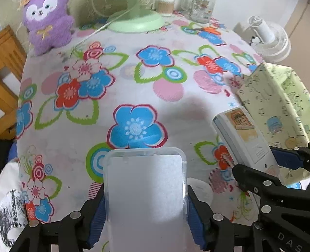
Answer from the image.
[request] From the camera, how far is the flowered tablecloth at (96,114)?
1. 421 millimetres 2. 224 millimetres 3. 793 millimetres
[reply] 2. 224 millimetres
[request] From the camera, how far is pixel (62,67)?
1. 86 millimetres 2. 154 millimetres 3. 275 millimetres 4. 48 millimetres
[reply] 3. 275 millimetres
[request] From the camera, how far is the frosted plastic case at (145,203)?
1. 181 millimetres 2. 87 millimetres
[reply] 2. 87 millimetres
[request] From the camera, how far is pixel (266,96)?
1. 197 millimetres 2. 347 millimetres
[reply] 1. 197 millimetres
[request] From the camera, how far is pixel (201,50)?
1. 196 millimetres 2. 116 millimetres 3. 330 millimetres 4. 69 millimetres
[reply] 3. 330 millimetres
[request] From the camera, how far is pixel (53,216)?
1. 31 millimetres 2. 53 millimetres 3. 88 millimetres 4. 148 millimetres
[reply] 4. 148 millimetres
